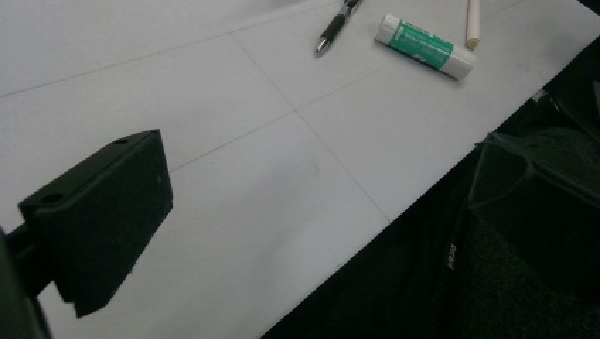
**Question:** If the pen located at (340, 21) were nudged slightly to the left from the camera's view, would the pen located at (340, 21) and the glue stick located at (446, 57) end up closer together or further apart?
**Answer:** further apart

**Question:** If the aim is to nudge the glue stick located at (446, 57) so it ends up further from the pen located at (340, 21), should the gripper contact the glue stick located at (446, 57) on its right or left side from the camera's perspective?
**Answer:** left

